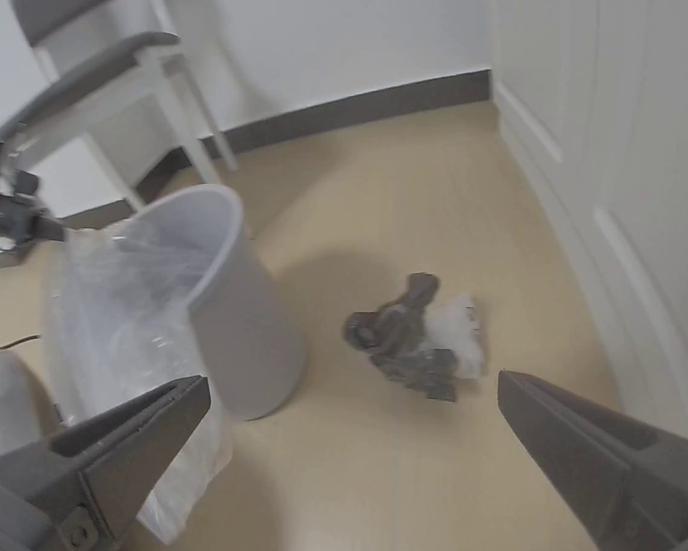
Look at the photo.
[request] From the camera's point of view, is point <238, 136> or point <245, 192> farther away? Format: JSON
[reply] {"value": "point <238, 136>"}
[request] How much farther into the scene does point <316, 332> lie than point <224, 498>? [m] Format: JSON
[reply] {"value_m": 0.124}
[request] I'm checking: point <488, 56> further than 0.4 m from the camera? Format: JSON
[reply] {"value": true}
